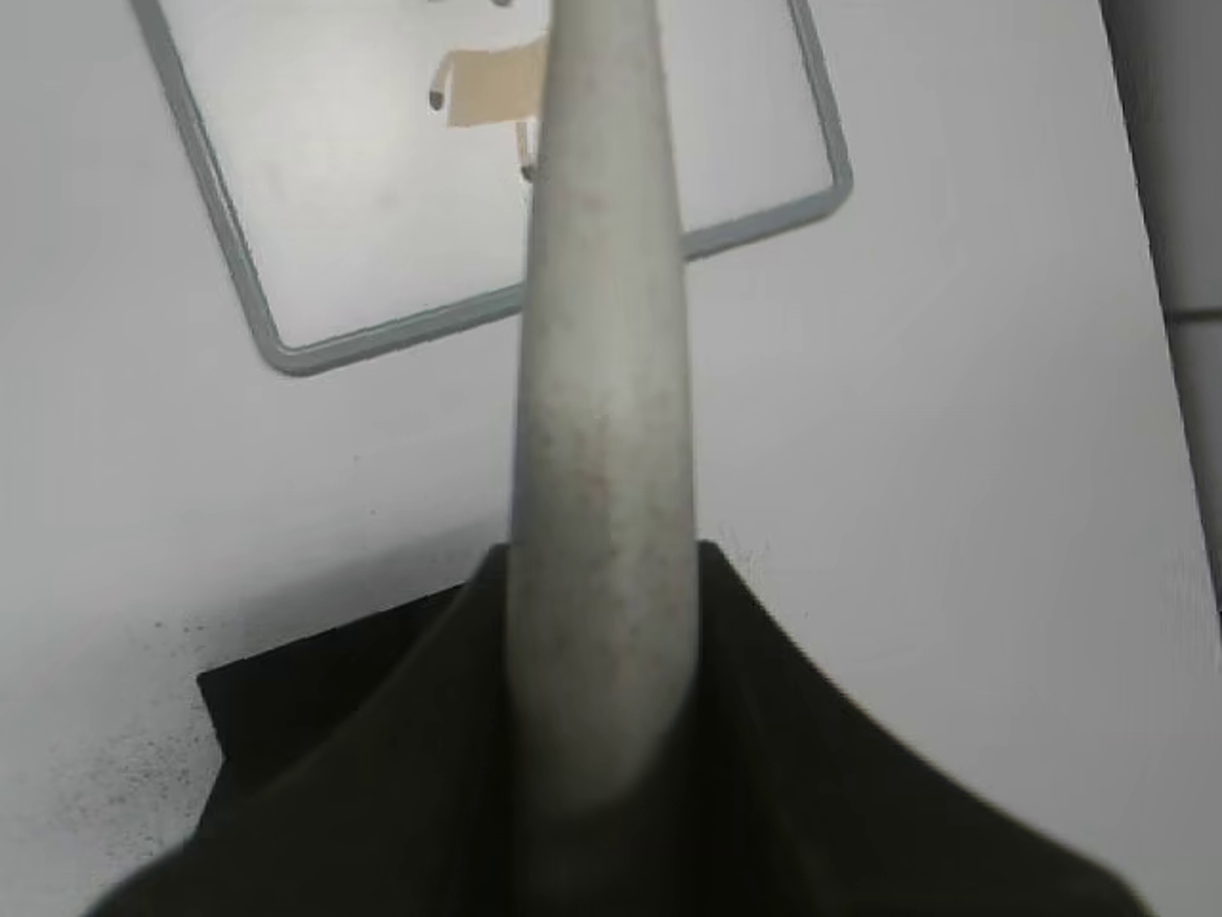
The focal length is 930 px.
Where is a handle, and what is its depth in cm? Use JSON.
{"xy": [596, 383], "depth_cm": 8.8}
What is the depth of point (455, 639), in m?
0.096
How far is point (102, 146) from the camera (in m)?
0.301
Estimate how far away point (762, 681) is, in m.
0.085
